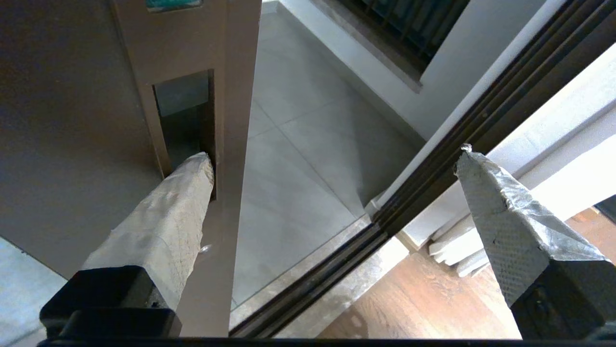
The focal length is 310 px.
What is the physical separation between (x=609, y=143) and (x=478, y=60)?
69.7 cm

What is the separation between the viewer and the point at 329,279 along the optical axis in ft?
3.798

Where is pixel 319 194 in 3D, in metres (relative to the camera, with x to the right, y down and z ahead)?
(0.051, 0.068, 1.373)

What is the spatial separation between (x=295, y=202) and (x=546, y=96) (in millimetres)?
915

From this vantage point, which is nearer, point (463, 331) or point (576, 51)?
point (576, 51)

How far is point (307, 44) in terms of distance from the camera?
1897 millimetres

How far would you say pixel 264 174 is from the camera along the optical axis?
1.360 metres

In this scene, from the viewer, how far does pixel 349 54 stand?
1742 mm

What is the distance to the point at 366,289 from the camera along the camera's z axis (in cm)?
116.8

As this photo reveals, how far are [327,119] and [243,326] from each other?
3.400ft

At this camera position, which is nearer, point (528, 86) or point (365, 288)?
point (528, 86)

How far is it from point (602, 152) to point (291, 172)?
1023 mm

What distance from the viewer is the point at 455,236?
111.1 cm

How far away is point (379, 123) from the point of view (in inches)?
66.58

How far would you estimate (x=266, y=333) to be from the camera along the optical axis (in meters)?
1.010

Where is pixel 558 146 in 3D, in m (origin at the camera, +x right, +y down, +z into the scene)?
(0.597, -0.079, 0.734)

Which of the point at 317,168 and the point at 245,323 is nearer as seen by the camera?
the point at 245,323

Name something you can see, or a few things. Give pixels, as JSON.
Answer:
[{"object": "dark recessed handle", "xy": [185, 115]}]
